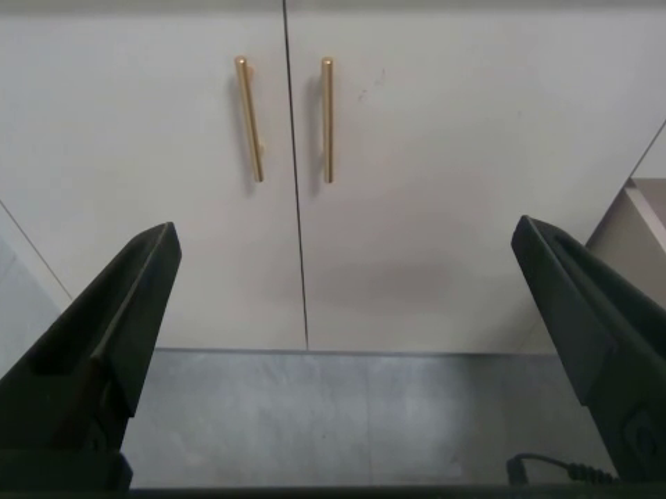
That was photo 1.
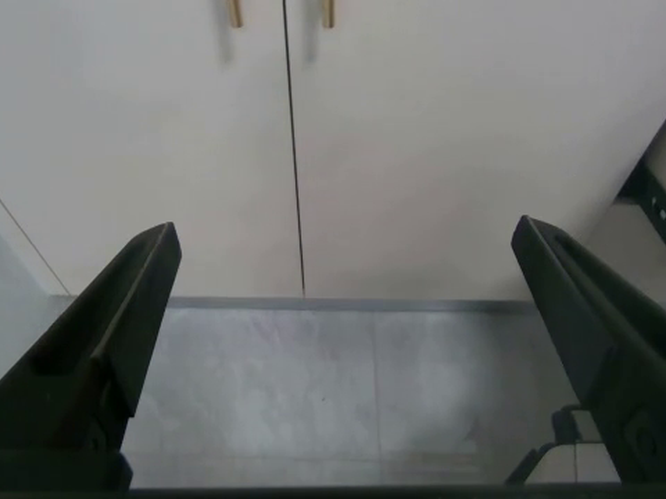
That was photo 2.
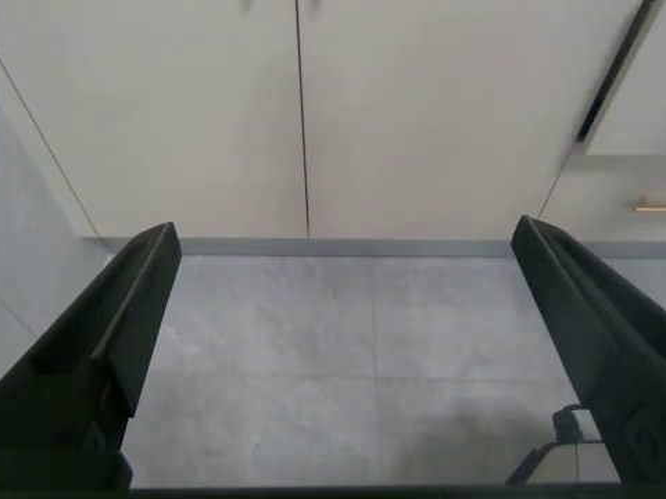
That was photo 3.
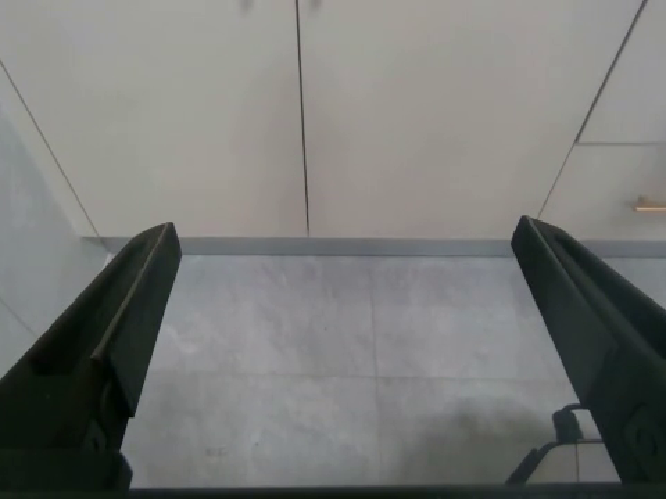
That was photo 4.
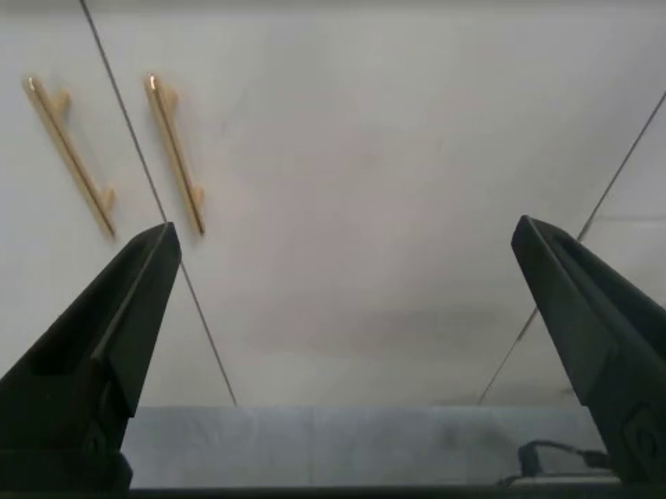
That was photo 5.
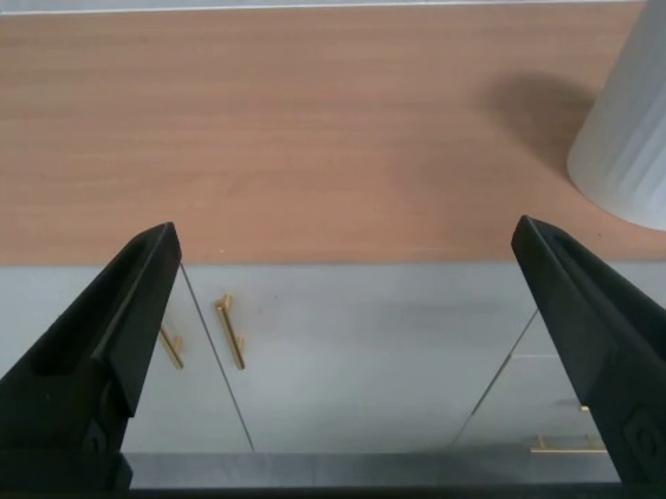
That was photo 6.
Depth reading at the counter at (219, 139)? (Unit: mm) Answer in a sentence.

The distance from the camera to the counter at (219, 139) comes out to 546 mm.

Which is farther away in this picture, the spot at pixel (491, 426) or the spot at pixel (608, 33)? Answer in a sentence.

From the camera's viewpoint, the farther of the spot at pixel (491, 426) and the spot at pixel (608, 33) is the spot at pixel (491, 426).

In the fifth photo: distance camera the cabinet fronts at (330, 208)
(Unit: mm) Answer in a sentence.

The cabinet fronts at (330, 208) have a depth from the camera of 410 mm.

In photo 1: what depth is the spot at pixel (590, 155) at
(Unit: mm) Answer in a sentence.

The distance from the camera to the spot at pixel (590, 155) is 542 mm.

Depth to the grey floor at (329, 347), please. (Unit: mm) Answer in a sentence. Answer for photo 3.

The grey floor at (329, 347) has a depth from the camera of 866 mm.

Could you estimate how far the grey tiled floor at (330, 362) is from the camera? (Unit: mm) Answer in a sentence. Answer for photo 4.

The camera sees the grey tiled floor at (330, 362) at a depth of 846 mm.

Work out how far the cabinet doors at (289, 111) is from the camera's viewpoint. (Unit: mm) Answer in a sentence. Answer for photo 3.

The scene depth at the cabinet doors at (289, 111) is 664 mm.

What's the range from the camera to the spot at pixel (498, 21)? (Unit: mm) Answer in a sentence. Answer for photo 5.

The photo places the spot at pixel (498, 21) at a depth of 286 mm.

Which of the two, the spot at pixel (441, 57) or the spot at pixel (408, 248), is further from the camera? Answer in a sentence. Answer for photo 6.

Of the spot at pixel (441, 57) and the spot at pixel (408, 248), the one with the larger depth is the spot at pixel (441, 57).

